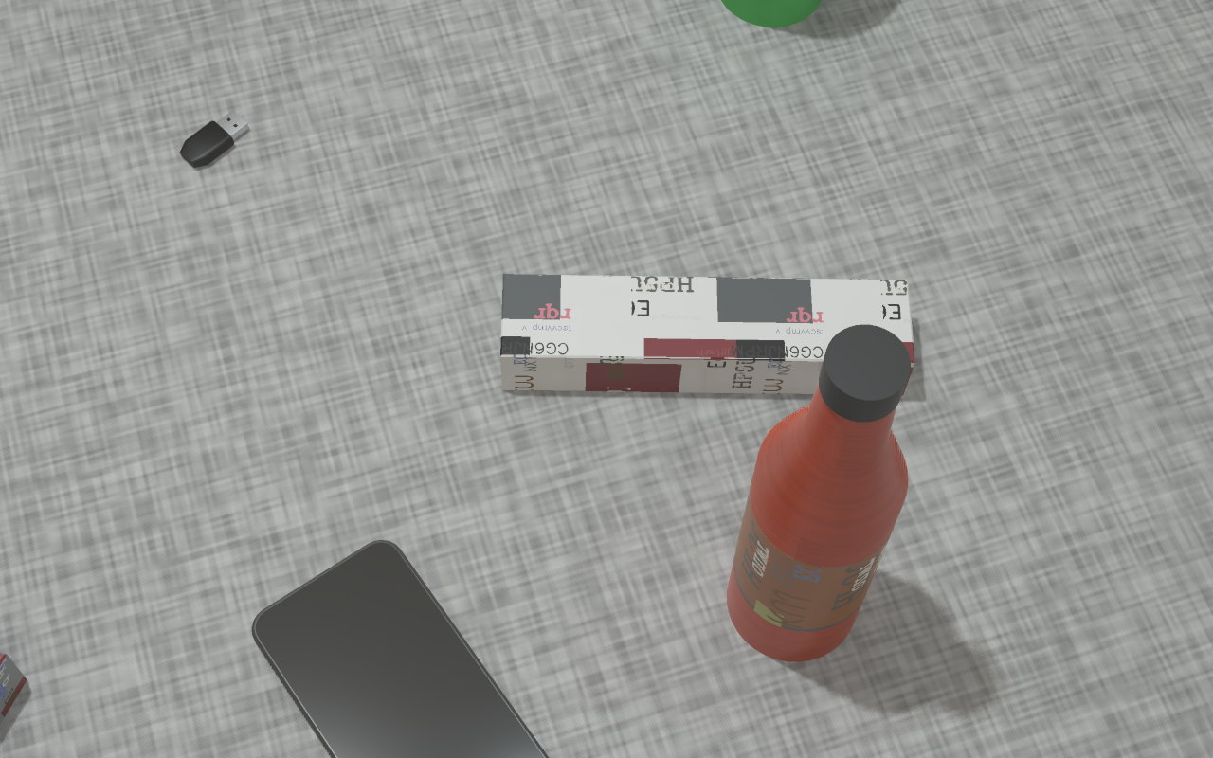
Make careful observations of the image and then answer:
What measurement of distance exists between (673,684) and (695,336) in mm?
163

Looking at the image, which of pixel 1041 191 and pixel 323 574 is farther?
pixel 1041 191

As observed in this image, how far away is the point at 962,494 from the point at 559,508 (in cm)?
19.0

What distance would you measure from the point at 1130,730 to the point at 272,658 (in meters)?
0.38

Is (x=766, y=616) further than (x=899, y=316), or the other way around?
(x=899, y=316)

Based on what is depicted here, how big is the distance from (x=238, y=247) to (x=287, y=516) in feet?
0.49

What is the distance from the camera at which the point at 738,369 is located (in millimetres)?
874

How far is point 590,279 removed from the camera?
2.895 feet

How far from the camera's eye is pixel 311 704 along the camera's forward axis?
2.659 feet

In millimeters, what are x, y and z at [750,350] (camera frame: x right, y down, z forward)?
(67, -14, 867)

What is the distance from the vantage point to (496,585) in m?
0.85

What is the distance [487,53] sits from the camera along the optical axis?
0.99 metres

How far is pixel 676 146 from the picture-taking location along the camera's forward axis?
0.96 metres

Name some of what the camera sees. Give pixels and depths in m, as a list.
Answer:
- plug (213, 139): 0.947 m

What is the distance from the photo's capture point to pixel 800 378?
881 millimetres

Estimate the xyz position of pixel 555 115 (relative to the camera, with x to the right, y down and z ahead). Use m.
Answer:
(-0.027, -0.138, 0.969)

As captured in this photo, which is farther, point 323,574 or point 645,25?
point 645,25

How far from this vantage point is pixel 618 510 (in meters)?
0.87
